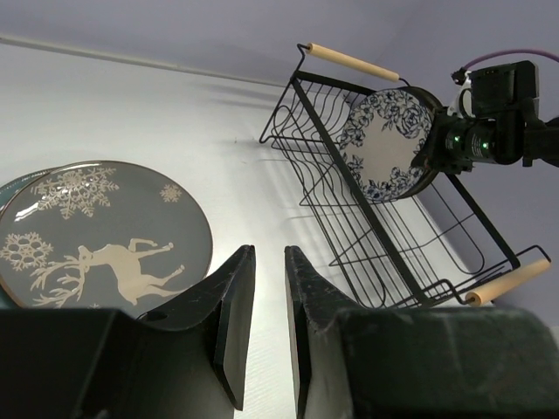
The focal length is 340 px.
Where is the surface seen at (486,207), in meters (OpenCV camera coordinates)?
(0.478, -0.016, 0.791)

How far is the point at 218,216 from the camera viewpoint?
1.671 feet

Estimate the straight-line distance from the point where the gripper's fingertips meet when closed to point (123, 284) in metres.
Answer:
0.261

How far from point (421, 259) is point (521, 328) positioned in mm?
744

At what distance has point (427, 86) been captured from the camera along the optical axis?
85.9 centimetres

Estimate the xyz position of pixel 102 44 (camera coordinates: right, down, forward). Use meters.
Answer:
(-0.320, -0.303, 0.604)

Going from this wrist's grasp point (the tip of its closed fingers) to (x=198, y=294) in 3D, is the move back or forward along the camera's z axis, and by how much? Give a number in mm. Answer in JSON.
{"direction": "back", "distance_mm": 60}

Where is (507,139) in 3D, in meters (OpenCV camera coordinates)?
(0.282, -0.094, 0.424)

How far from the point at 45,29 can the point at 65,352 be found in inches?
27.71

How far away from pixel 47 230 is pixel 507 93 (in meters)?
0.544

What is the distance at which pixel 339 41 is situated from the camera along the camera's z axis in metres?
0.850

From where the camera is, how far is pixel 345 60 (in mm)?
600

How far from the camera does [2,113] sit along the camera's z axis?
427 mm

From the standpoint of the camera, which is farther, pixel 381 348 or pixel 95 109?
pixel 95 109

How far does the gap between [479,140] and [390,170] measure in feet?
0.581

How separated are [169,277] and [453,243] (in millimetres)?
730

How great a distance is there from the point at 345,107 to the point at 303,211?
1.602 feet

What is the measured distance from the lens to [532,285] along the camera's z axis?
741 millimetres

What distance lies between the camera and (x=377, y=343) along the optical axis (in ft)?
0.105

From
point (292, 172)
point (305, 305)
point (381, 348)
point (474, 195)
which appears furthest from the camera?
point (474, 195)

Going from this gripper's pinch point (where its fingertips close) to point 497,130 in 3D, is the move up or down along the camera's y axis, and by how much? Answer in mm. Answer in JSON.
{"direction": "up", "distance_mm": 123}

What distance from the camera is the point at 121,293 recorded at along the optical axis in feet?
1.126

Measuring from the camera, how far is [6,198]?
0.342 metres

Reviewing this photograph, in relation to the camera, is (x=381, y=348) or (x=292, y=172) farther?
(x=292, y=172)

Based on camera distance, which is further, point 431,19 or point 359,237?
point 431,19

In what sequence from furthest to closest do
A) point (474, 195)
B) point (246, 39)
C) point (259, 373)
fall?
1. point (474, 195)
2. point (246, 39)
3. point (259, 373)

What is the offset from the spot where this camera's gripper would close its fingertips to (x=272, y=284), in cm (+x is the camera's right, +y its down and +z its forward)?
(-0.8, 8.3, 33.9)
